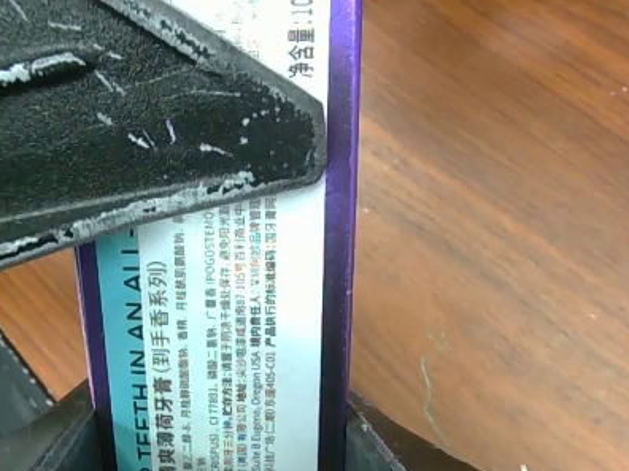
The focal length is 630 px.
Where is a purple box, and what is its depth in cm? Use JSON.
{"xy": [221, 348], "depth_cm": 10.6}
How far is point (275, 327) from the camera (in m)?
0.104
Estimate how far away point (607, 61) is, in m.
0.293
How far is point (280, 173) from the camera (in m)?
0.091
